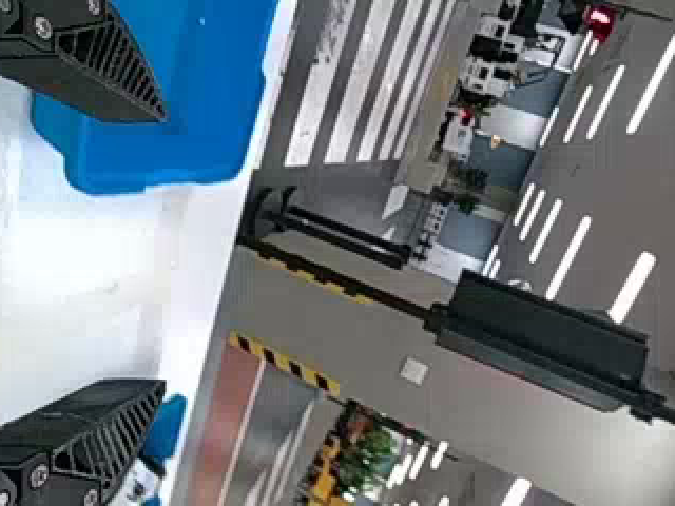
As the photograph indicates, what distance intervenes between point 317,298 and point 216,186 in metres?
2.115

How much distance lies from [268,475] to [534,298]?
17.746ft

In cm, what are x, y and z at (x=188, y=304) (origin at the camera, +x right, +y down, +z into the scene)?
(-22.5, 7.8, 68.6)

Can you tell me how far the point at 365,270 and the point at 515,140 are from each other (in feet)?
35.030

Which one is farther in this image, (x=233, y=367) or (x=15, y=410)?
(x=233, y=367)

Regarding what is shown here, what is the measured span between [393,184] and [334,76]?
4018 mm

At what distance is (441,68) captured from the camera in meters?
6.591

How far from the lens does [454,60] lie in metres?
6.854

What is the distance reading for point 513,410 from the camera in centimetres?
248.8

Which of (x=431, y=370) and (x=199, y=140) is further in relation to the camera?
(x=431, y=370)

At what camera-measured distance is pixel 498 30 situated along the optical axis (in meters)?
8.262

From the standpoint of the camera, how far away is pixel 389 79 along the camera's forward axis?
13.961 feet

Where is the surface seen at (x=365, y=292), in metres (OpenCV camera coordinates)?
(0.112, 0.155, 1.823)

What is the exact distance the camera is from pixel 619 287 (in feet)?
14.067

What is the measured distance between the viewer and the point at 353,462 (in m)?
9.686

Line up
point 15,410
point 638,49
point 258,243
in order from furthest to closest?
point 638,49 → point 258,243 → point 15,410

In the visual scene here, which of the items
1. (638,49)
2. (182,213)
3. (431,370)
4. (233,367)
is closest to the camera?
(182,213)

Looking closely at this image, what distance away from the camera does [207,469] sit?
3.631 meters

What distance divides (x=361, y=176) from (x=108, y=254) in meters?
4.416

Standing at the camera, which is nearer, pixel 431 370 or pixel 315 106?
pixel 431 370

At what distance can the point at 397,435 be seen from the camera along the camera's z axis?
9.477 metres

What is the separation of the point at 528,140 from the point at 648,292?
9168 mm

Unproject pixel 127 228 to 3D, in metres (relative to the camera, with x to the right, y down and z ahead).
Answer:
(-0.228, -0.026, 0.491)
